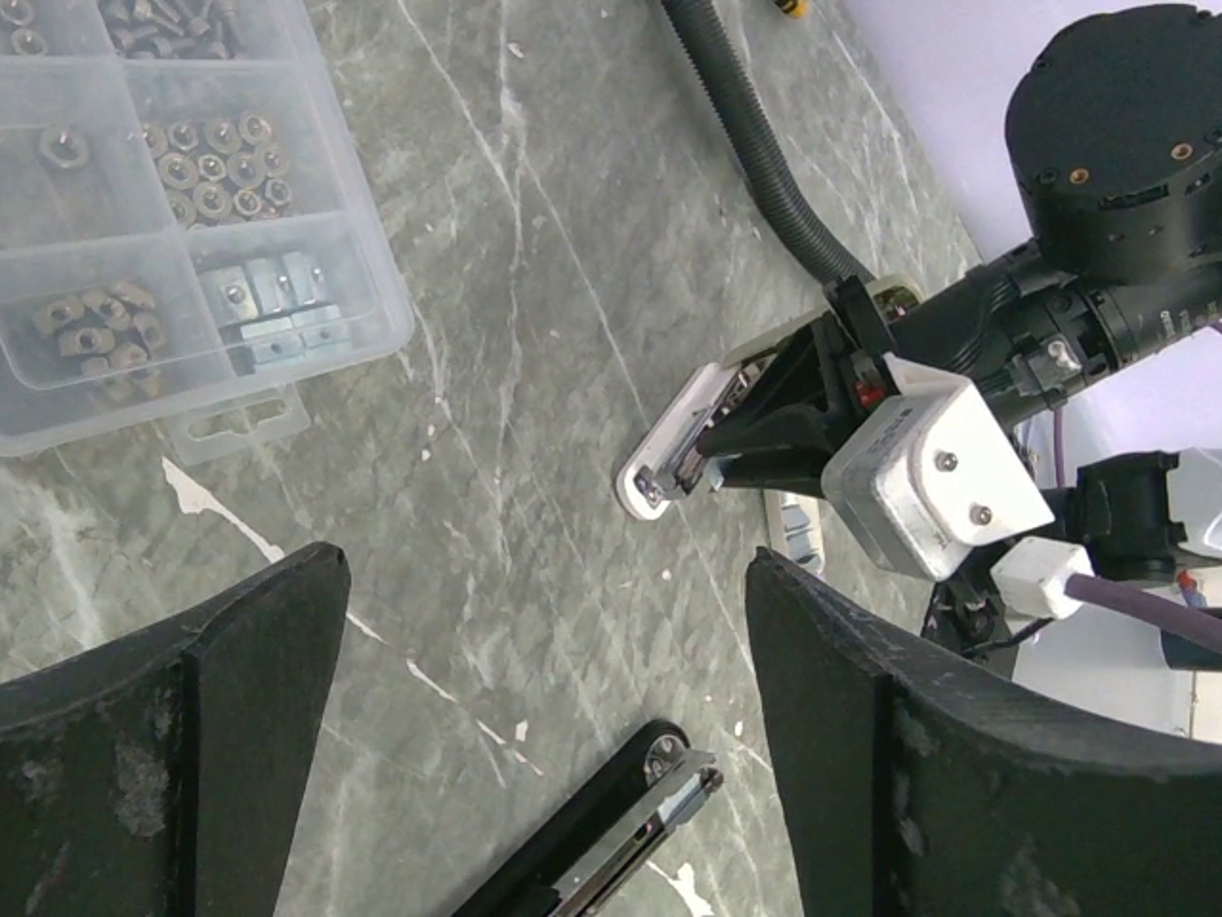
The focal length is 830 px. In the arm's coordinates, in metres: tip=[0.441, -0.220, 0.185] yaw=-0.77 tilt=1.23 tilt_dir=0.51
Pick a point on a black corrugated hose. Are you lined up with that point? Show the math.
Black corrugated hose: pixel (812, 243)
Where the gripper would land if it went straight down: (241, 606)
Gap right in the image ≈ 0.318 m
Gap up in the image ≈ 0.242 m
Image right, in the arm's axes = (cos(yaw), sin(yaw)) = (cos(-0.77), sin(-0.77)) = (0.718, -0.696)
Image up, in the arm's axes = (-sin(yaw), cos(yaw)) = (0.696, 0.718)
Move = gap right · image right + gap up · image up = 0.318 · (0.718, -0.696) + 0.242 · (0.696, 0.718) = (0.397, -0.048) m
New position = tip + move = (0.441, -0.220) + (0.397, -0.048) = (0.838, -0.268) m
Distance to move = √(0.397² + (-0.048)²) = 0.400 m
Lined up (within 0.02 m)? 0.400 ≥ 0.02, so no
